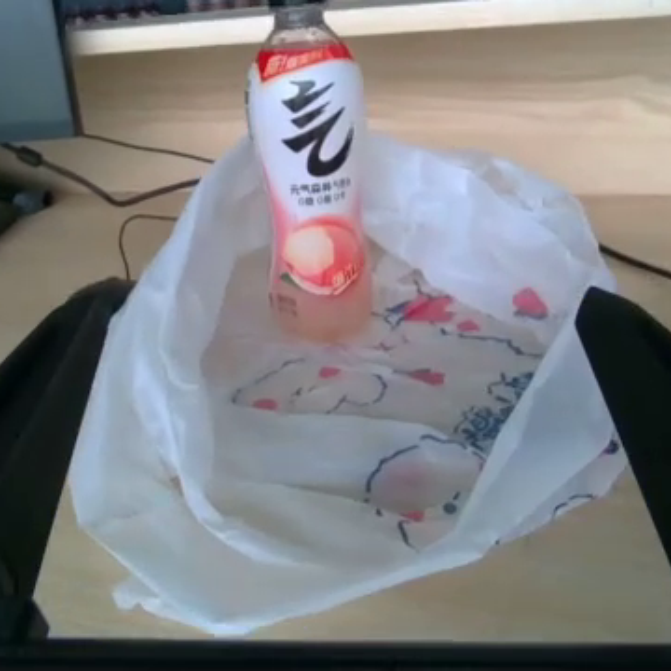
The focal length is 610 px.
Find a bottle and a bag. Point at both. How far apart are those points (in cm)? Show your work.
Bottle: at (306, 105), depth ≈ 31.3 cm
Bag: at (301, 472), depth ≈ 29.0 cm
Gap across the image ≈ 18.3 cm
Depth gap = 31.3 − 29.0 = 2.3 cm
Total distance = √(gap across the image² + depth gap²) = √(18.3² + 2.3²) = 18.4 cm
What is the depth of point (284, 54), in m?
0.313
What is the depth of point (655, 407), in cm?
9.6
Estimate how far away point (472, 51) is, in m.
0.530
